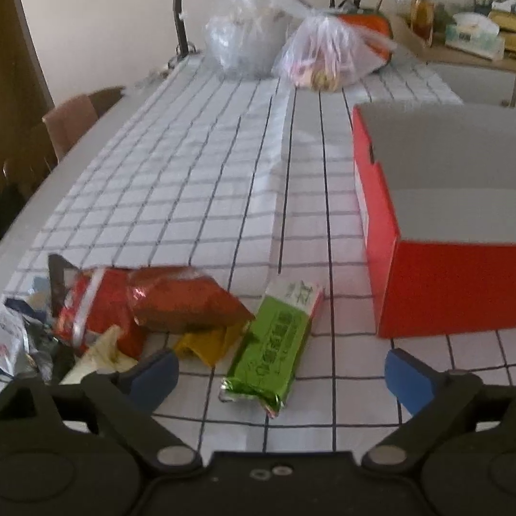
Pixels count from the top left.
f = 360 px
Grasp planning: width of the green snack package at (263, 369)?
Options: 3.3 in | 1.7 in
1.7 in
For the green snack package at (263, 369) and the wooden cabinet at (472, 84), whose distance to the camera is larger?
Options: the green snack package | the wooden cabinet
the wooden cabinet
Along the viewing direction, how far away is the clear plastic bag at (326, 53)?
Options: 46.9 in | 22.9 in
22.9 in
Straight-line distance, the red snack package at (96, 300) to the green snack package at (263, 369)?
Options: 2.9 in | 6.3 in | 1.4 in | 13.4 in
6.3 in
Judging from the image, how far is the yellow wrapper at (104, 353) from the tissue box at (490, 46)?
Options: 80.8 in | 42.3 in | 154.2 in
42.3 in
